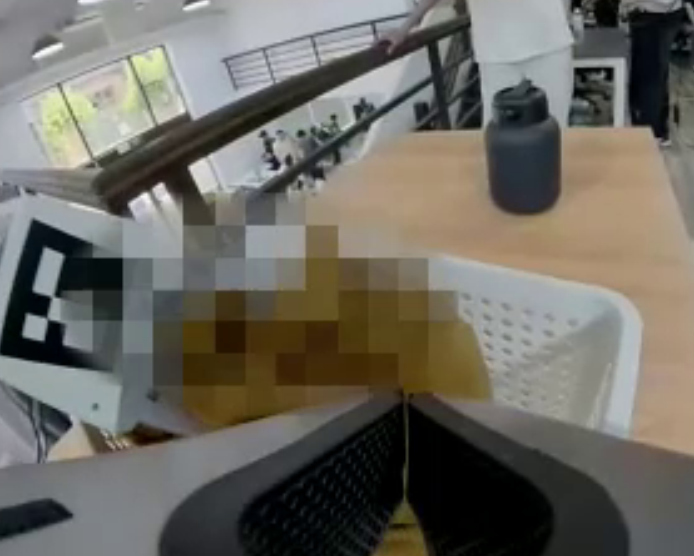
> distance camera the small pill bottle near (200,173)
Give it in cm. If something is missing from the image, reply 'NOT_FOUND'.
NOT_FOUND
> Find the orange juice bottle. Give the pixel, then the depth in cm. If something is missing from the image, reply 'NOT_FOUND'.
NOT_FOUND
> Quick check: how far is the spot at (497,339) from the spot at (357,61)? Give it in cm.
114.2 centimetres.
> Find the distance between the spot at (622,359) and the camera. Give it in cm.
16.3 centimetres.
